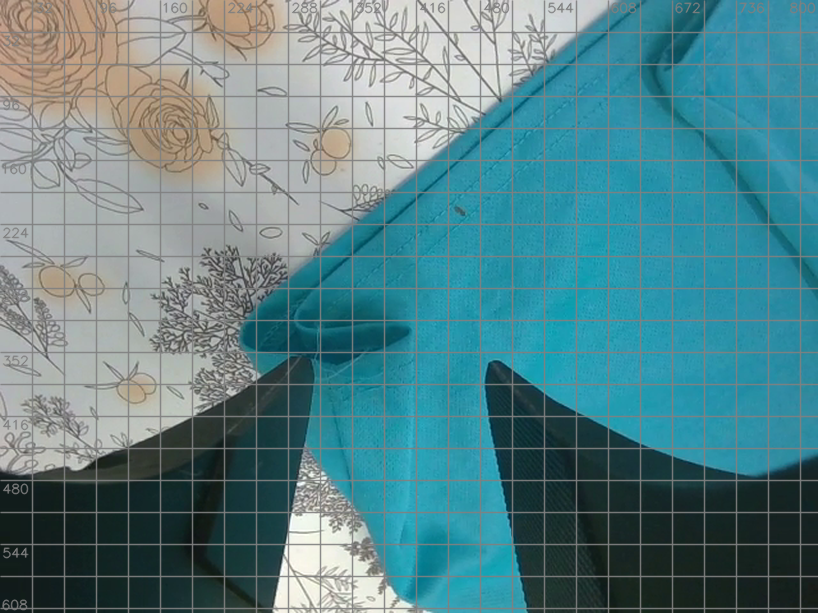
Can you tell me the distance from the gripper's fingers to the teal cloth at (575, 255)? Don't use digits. Three inches
